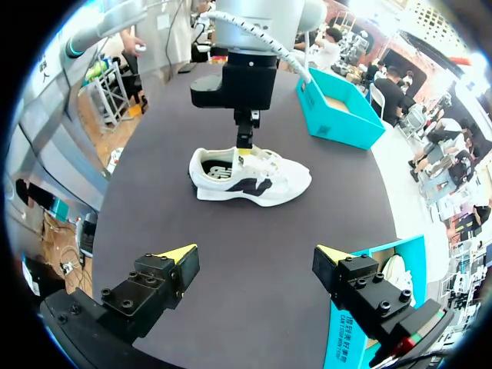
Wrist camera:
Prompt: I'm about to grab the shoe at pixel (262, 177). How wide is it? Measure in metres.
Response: 0.113 metres.

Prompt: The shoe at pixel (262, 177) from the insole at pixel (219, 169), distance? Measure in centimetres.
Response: 10.5 centimetres.

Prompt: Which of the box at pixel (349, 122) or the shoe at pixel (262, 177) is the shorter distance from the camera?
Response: The shoe.

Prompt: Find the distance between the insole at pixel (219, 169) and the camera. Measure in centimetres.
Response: 36.5 centimetres.

